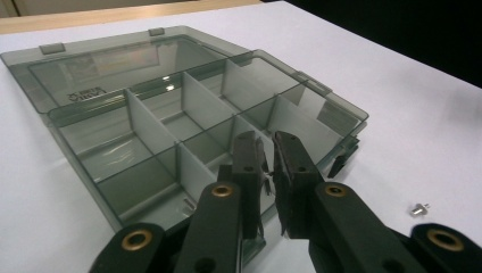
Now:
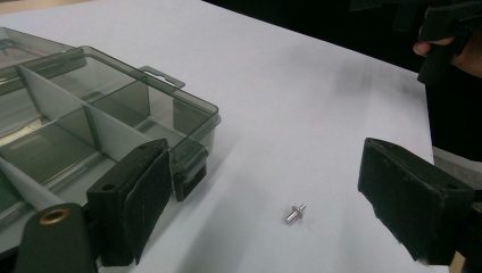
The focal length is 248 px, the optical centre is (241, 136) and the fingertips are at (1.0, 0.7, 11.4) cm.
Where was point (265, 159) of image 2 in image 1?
[388, 163]
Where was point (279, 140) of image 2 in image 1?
[398, 150]
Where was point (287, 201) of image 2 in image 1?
[410, 198]
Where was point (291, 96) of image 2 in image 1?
[406, 114]
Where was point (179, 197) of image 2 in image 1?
[330, 174]
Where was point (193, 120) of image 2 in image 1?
[339, 120]
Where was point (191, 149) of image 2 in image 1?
[351, 142]
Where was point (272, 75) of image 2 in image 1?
[386, 93]
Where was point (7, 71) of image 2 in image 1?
[219, 61]
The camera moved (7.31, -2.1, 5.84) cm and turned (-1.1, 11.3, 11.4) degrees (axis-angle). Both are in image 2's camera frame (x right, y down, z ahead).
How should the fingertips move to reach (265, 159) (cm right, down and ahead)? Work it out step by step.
In image 1: (388, 163)
Lens distortion: small
With the camera's turn undone = (388, 163) rotated by (1.1, -11.3, -11.4) degrees = (330, 134)
Disparity in x = 330 - 265 = 65 px
Pixels from centre = 330 - 241 = 89 px
Depth = (focal length · move right - pixels from centre · move ahead) / disparity = (248 · 7.31 - 89 · 5.84) / 65 = (1812.88 - 519.76) / 65 = 1293.12 / 65 = 19.9 cm
Right of the camera = (x - centre x) · depth / focal length = (265 - 241) · 19.9 / 248 = 1.9 cm
Down from the camera = (y - centre y) · depth / focal length = (159 - 136) · 19.9 / 248 = 1.8 cm
From the fingertips = (right, down, depth) - fingertips = (1.9, 1.8, 19.9) - (1.0, 0.7, 11.4) = (0.9, 1.1, 8.5) cm
Between the fingers? no
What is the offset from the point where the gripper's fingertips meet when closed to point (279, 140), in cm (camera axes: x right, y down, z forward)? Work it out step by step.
In image 1: (398, 150)
Lens distortion: small
With the camera's turn undone = (398, 150) rotated by (1.1, -11.3, -11.4) degrees = (336, 120)
Disparity in x = 336 - 279 = 57 px
Pixels from centre = 336 - 241 = 95 px
Depth = (focal length · move right - pixels from centre · move ahead) / disparity = (248 · 7.31 - 95 · 5.84) / 57 = (1812.88 - 554.8) / 57 = 1258.08 / 57 = 22.1 cm
Right of the camera = (x - centre x) · depth / focal length = (279 - 241) · 22.1 / 248 = 3.4 cm
Down from the camera = (y - centre y) · depth / focal length = (140 - 136) · 22.1 / 248 = 0.4 cm
From the fingertips = (right, down, depth) - fingertips = (3.4, 0.4, 22.1) - (1.0, 0.7, 11.4) = (2.4, -0.3, 10.7) cm
Between the fingers? no
